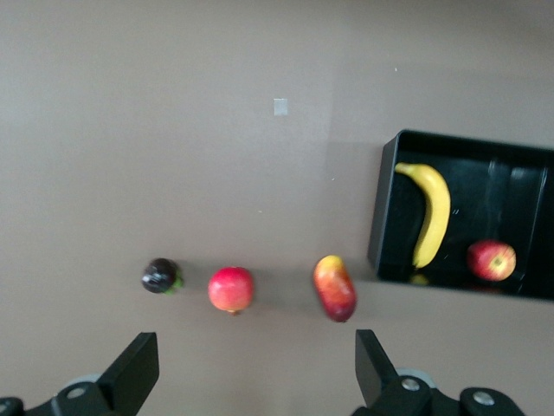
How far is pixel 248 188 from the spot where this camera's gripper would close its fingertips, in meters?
0.467

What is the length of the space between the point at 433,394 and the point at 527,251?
26.36 inches

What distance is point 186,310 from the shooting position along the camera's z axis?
2.106 ft

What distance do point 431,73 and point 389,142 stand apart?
15.8cm

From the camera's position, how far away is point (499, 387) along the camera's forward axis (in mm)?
651

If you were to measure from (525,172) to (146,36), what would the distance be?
727mm

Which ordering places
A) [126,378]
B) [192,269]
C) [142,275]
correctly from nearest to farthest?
[126,378], [142,275], [192,269]

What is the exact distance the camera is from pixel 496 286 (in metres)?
0.586

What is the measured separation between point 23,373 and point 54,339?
0.317 ft

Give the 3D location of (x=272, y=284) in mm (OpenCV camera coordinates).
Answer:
(-14, 138, 635)

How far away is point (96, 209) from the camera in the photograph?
2.049 ft

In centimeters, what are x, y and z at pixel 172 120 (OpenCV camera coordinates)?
(-19.4, -16.6, 60.7)

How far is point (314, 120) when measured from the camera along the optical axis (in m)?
0.605

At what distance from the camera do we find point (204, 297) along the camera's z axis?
25.16 inches

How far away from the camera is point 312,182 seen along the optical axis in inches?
24.25

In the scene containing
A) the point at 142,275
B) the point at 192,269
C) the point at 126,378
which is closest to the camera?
the point at 126,378

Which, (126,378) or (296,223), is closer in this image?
(126,378)

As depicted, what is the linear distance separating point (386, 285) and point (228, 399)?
0.381m

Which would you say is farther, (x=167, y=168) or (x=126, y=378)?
(x=167, y=168)

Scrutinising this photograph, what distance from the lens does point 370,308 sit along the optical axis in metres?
0.639

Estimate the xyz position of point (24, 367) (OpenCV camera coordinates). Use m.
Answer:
(-0.503, 0.307, 0.657)

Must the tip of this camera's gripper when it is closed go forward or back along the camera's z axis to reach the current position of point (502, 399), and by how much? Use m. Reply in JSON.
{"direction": "back", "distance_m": 0.070}

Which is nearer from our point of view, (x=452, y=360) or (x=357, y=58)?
(x=357, y=58)

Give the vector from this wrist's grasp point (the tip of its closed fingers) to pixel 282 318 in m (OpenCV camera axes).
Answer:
(0.016, 0.142, 0.477)

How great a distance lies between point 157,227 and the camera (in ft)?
2.056

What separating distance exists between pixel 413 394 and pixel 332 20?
2.062 feet

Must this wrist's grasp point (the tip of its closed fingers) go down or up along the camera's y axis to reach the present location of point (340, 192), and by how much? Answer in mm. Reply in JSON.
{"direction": "up", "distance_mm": 97}
